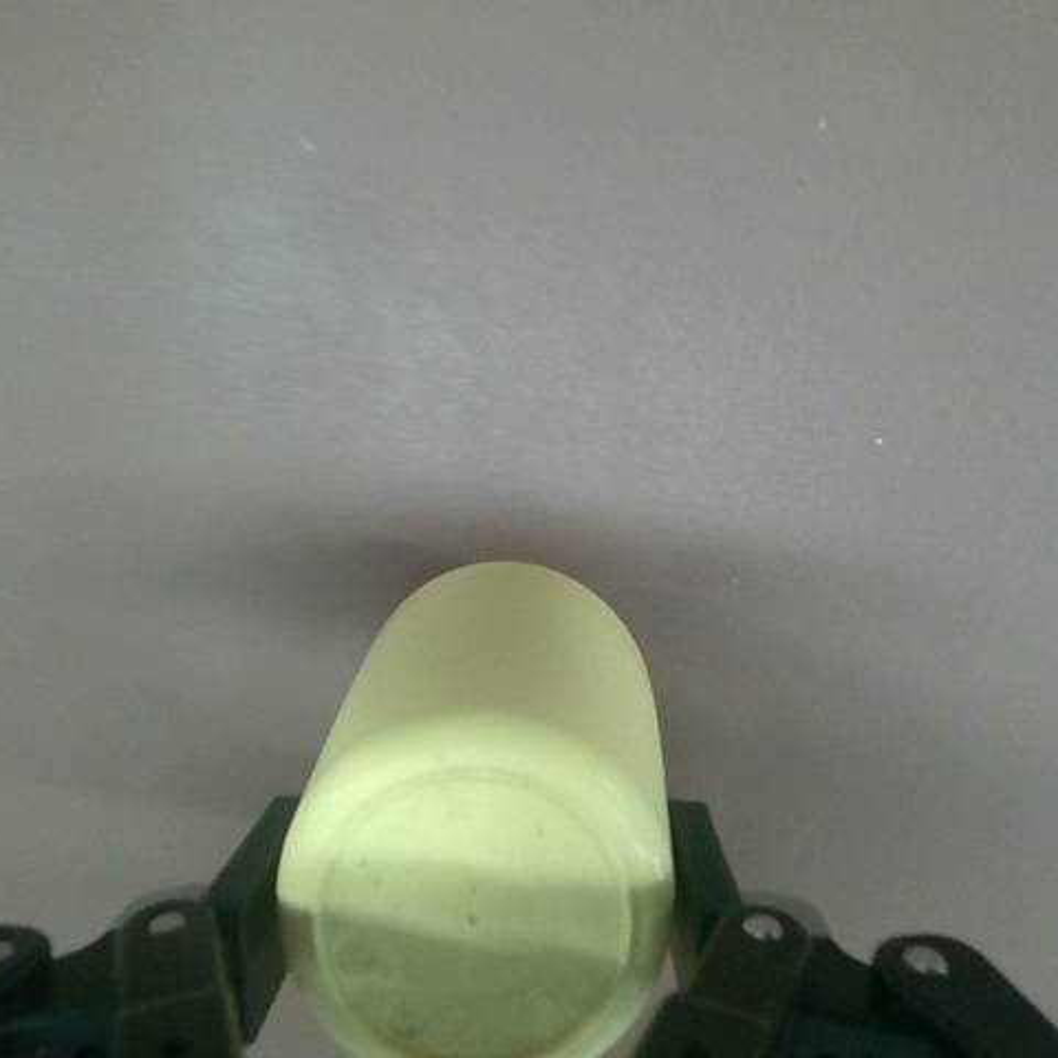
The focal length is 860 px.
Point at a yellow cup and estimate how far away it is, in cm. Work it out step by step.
Location: (474, 876)
Edges: (298, 810), (666, 810)
Size in the image = 666 - 298 = 368 px
True size ≈ 5.2 cm
Depth = focal length × true size / size in the image = 860 × 5.2 / 368 = 12.2 cm
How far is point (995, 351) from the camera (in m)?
0.225
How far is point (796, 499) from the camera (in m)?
0.227
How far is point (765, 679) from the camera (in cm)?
23.1
